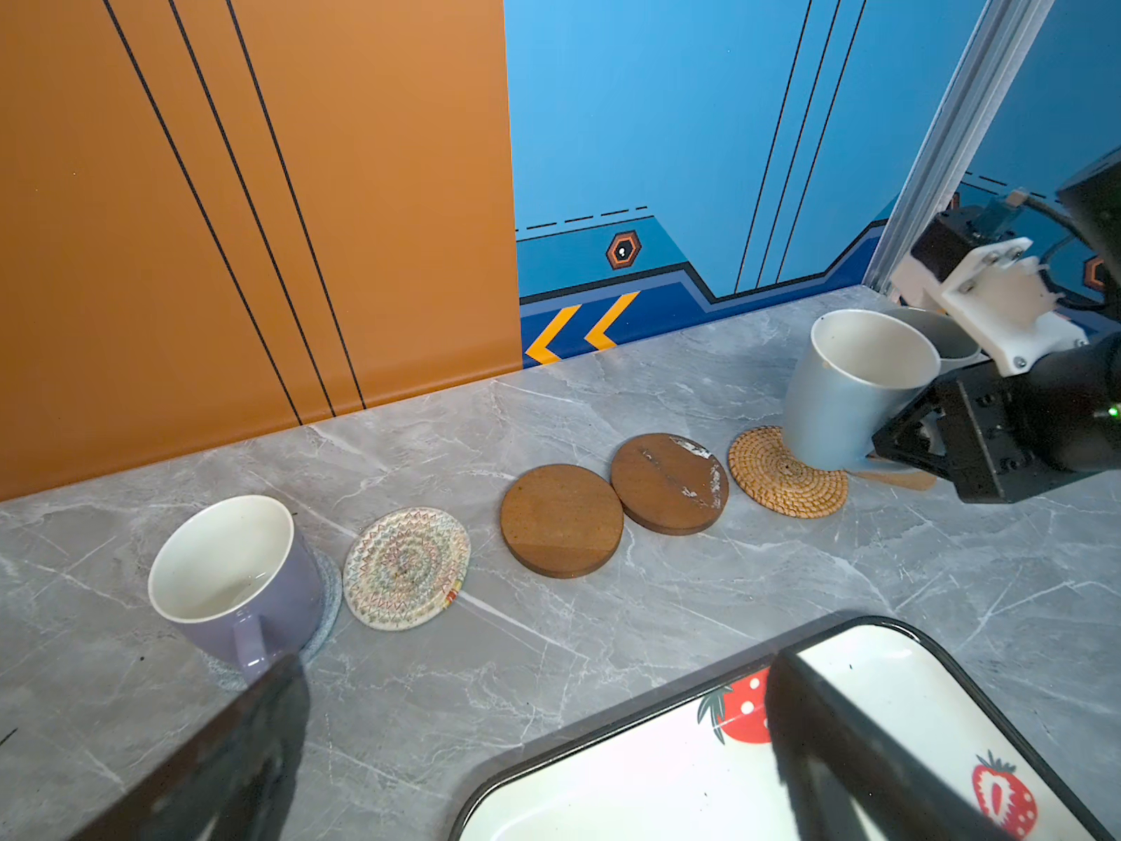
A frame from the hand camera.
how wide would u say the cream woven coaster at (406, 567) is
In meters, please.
about 0.104 m
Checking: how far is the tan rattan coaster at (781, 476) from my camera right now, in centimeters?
about 45.3 cm
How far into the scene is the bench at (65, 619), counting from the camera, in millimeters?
about 374 mm
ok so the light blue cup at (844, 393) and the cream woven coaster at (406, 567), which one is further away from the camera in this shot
the cream woven coaster
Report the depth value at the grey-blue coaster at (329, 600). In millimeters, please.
about 377 mm
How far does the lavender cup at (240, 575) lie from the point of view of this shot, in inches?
about 14.5 in
